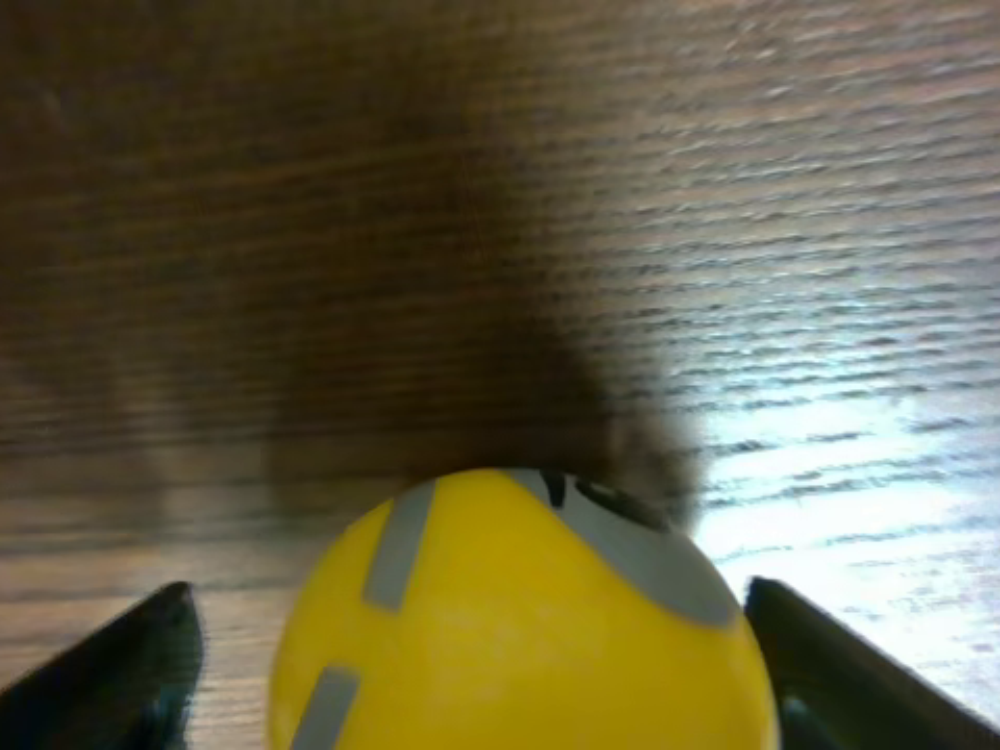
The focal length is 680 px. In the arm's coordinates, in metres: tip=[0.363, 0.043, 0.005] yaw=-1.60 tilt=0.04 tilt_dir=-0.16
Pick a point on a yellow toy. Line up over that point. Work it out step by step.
Yellow toy: pixel (513, 621)
Where the gripper would land: (453, 555)
Offset right in the picture ~ 0.006 m
Offset up in the picture ~ 0.022 m (measured in the arm's xy plane; from this camera angle, the point appears below the landing spot)
Picture right, in the arm's axes = (cos(yaw), sin(yaw)) = (cos(-1.60), sin(-1.60)) = (-0.029, -1.000)
Picture up, in the arm's axes = (-sin(yaw), cos(yaw)) = (1.000, -0.029)
Move = offset right * picture right + offset up * picture up = 0.006 * (-0.029, -1.000) + 0.022 * (1.000, -0.029) = (0.022, -0.007) m
Target = tip + move = (0.363, 0.043) + (0.022, -0.007) = (0.385, 0.036) m
Length of the move = sqrt(0.022**2 + (-0.007)**2) = 0.023 m
Lined up already (within 0.02 m)? 0.023 >= 0.02, so no
